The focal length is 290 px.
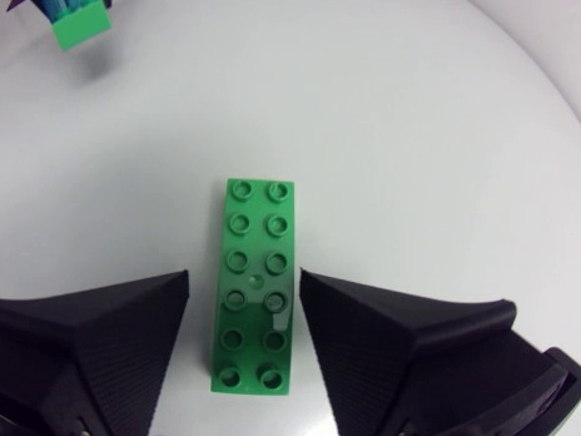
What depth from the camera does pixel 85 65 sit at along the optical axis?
17.1cm

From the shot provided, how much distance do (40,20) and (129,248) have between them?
392mm

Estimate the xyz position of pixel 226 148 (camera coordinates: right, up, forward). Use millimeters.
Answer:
(-36, 40, 157)

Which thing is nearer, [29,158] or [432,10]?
[29,158]

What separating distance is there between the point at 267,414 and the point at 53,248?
0.145 metres

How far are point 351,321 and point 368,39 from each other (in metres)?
0.252

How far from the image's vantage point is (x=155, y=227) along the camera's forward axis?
13.5 centimetres

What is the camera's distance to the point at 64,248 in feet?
0.396

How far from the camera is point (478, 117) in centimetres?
20.9

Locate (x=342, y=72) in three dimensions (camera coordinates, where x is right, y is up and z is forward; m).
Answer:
(0.043, 0.110, 0.196)

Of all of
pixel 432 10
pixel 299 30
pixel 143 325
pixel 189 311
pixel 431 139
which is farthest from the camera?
pixel 432 10

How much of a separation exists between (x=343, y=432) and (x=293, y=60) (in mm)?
224

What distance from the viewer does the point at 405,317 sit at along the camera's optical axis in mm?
55

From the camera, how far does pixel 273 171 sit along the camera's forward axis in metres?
0.156

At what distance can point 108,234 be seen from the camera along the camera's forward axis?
0.422ft

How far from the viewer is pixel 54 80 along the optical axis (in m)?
0.162

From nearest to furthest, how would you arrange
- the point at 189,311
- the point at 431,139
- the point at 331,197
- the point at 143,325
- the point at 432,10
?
the point at 143,325
the point at 189,311
the point at 331,197
the point at 431,139
the point at 432,10

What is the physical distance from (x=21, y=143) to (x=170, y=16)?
179 millimetres

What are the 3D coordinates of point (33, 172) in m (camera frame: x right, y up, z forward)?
(-0.171, 0.029, 0.132)

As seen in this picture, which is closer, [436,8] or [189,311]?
[189,311]

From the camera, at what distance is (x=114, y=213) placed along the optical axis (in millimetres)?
133

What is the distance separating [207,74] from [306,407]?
0.700 ft

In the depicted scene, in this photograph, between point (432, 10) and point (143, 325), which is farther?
point (432, 10)
